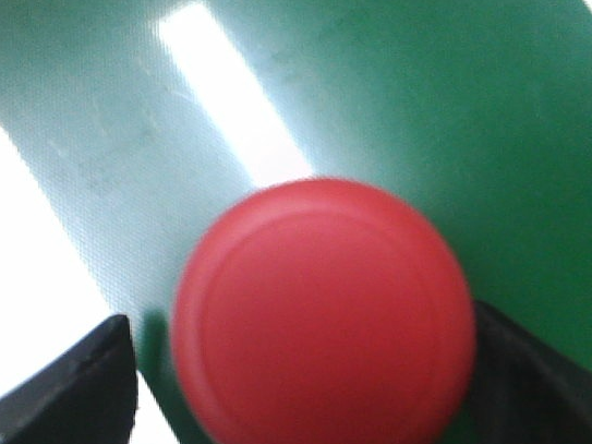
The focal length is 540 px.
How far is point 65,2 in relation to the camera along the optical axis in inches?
5.73

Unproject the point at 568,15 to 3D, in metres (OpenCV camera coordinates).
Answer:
(0.070, -0.053, 0.138)

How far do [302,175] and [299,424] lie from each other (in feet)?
0.214

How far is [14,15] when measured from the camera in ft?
0.479

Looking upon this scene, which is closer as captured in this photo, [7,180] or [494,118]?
[494,118]

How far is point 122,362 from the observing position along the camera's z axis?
4.10 inches

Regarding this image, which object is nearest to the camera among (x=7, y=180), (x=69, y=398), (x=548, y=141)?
(x=69, y=398)

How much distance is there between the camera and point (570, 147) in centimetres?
13.7

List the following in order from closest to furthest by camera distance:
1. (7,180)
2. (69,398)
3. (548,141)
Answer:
(69,398), (548,141), (7,180)

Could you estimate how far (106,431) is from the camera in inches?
3.85

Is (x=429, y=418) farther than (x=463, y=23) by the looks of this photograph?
No

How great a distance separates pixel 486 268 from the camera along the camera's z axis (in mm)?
137

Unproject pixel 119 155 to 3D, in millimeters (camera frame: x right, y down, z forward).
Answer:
(-47, -18, 142)

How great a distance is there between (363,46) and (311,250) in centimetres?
6.8

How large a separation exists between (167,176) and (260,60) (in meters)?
0.039

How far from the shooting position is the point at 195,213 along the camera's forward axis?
141 millimetres

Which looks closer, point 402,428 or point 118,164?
point 402,428

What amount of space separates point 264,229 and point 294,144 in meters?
0.046

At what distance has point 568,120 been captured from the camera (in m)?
0.138

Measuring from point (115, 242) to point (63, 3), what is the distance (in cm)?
6.7

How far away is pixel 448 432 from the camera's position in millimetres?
137

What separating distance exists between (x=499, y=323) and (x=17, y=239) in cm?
19.0

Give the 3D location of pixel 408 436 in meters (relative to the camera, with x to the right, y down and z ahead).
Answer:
(0.020, 0.038, 0.096)
